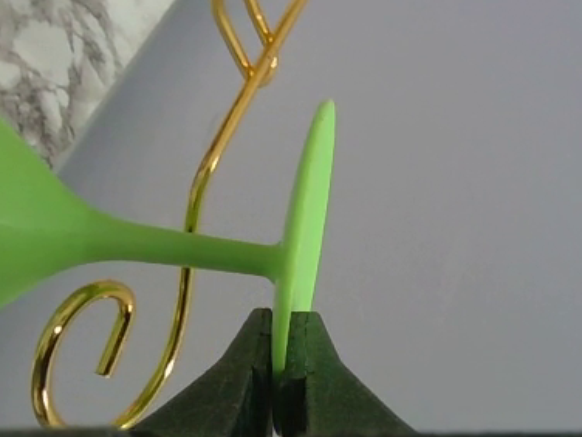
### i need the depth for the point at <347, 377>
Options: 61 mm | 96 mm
96 mm

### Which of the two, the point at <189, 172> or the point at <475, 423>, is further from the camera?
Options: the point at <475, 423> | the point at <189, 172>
the point at <189, 172>

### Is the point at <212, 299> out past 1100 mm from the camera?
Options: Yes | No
No

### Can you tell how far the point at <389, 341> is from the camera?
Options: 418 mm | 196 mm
418 mm

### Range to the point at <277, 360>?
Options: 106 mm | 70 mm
106 mm

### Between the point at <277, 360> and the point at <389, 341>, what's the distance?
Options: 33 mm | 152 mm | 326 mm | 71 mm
326 mm

